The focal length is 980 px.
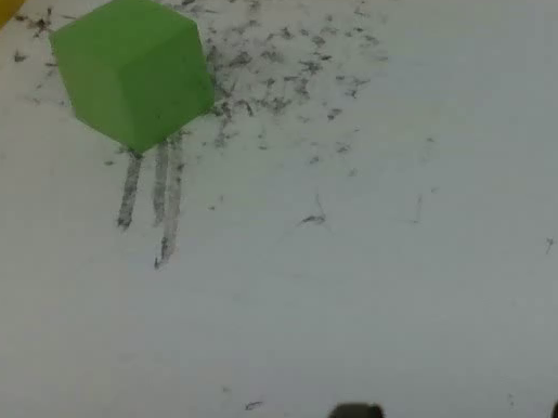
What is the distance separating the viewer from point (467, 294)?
9.74 inches

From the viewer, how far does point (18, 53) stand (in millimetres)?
348

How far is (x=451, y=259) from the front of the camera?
257 millimetres

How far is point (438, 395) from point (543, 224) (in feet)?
0.208

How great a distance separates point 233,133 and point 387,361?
9.9 centimetres

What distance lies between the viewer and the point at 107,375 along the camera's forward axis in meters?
0.244

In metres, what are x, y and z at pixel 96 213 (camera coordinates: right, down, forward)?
(-0.051, 0.001, 0.285)

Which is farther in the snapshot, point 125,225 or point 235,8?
point 235,8

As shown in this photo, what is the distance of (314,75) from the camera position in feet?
1.056

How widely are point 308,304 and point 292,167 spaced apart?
5.4 cm

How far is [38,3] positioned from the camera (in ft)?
1.216

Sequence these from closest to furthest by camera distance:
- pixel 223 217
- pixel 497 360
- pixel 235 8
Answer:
pixel 497 360 → pixel 223 217 → pixel 235 8

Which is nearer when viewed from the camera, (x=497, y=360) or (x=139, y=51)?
(x=497, y=360)

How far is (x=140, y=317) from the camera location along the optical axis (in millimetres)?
256

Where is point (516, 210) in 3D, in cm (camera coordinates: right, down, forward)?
(6.6, 0.0, 26.7)

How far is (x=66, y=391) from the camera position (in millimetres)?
242

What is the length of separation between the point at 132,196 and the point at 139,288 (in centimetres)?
3.6

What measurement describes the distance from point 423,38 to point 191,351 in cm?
14.4

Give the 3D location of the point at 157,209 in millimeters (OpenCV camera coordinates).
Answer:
(-34, 0, 284)

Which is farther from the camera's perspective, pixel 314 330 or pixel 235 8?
pixel 235 8

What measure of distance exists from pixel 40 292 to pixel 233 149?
0.071 metres

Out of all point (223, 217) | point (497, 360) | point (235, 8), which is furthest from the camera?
point (235, 8)

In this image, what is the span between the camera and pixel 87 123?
1.032 ft
